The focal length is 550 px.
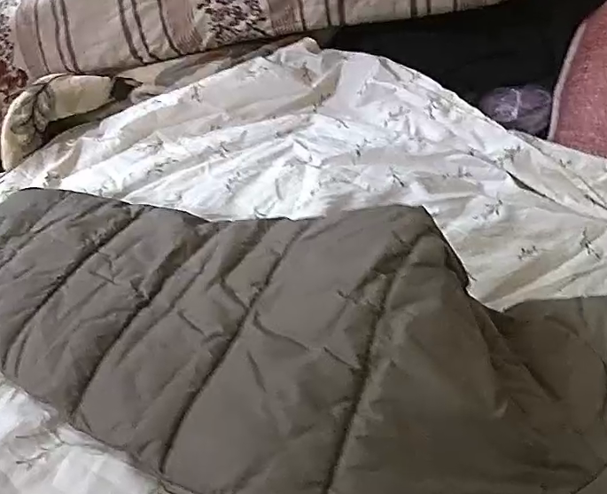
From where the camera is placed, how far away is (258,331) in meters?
0.23

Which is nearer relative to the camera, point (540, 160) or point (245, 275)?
point (245, 275)

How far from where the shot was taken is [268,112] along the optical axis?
19.48 inches

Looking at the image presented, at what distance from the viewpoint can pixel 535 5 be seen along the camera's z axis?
47.8 centimetres

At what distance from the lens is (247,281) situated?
0.27 meters

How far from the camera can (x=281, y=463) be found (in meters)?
0.17

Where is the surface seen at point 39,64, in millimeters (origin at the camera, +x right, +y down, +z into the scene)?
(-303, -213, 536)

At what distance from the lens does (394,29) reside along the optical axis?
1.665ft

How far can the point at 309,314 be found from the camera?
227 millimetres

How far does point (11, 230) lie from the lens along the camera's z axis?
0.37 m

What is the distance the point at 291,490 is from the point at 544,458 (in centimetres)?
9.6

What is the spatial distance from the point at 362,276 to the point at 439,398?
67 millimetres

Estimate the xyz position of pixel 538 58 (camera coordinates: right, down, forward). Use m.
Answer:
(0.216, -0.197, 0.485)

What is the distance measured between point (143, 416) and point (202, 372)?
1.26 inches

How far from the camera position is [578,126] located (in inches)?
16.70

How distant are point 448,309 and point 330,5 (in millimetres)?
368

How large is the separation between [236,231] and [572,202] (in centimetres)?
25.6

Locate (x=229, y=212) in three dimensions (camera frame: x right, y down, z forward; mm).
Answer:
(-55, -26, 396)

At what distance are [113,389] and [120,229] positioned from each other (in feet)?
0.49

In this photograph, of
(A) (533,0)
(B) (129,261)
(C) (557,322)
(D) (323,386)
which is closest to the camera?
(D) (323,386)

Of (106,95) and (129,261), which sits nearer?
(129,261)

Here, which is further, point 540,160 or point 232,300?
point 540,160

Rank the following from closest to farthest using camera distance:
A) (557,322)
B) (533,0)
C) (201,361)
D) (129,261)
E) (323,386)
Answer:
(323,386) < (201,361) < (557,322) < (129,261) < (533,0)
